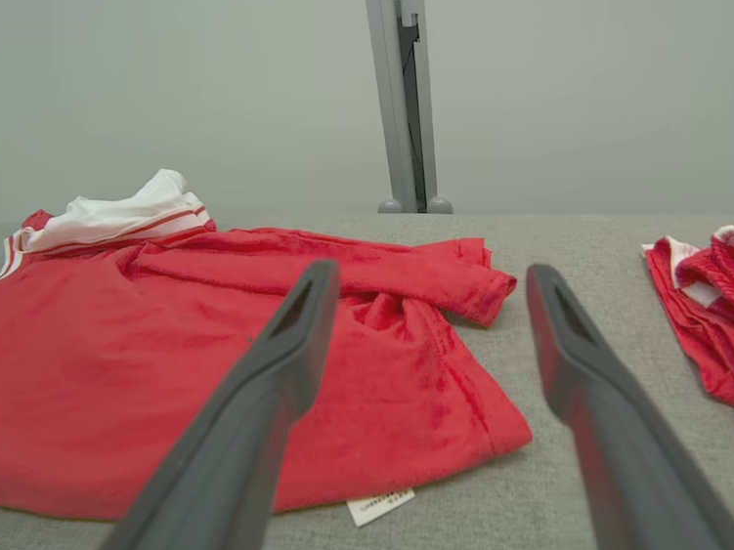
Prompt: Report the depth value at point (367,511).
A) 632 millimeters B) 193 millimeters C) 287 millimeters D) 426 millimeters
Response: B) 193 millimeters

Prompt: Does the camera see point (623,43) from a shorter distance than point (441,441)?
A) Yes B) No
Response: B) No

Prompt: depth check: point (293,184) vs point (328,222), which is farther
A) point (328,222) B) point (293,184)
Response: B) point (293,184)

